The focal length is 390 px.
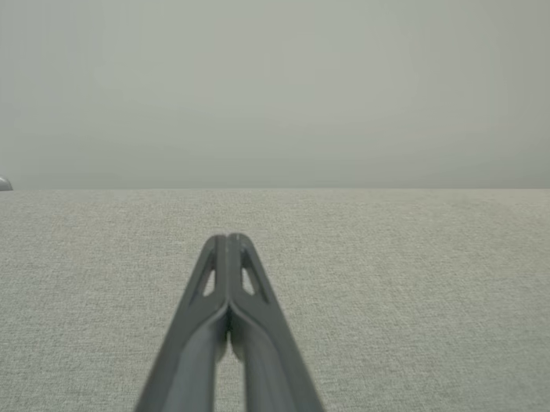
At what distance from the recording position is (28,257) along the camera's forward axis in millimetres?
306

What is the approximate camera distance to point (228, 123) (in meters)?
0.656

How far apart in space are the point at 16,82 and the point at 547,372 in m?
0.749

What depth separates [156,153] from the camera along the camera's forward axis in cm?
67.0

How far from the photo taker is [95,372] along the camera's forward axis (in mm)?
226

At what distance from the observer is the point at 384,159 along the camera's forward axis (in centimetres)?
72.4

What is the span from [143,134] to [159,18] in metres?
0.188

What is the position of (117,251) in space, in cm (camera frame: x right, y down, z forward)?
(-14.0, 4.0, 32.5)

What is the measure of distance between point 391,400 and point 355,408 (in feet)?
0.080

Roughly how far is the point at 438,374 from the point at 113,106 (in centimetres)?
58.8

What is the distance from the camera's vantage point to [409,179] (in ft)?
2.465

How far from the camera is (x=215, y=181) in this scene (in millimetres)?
715

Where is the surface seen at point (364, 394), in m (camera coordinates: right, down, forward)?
(0.055, 0.116, 0.241)

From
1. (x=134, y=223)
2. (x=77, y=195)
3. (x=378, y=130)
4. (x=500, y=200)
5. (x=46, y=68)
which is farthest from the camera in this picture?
(x=378, y=130)

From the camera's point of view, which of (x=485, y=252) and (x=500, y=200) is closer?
(x=485, y=252)

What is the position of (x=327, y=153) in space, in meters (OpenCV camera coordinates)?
(0.091, -0.094, 0.705)

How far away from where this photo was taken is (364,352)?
266 millimetres

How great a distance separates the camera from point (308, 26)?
58.9 cm

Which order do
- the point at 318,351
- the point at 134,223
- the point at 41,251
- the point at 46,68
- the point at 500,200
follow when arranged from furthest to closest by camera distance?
the point at 46,68 > the point at 500,200 > the point at 134,223 > the point at 41,251 > the point at 318,351

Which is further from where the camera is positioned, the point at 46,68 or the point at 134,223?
the point at 46,68

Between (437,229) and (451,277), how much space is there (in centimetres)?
8.2

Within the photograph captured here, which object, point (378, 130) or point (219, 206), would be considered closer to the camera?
point (219, 206)

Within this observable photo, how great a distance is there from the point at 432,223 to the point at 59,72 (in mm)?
582
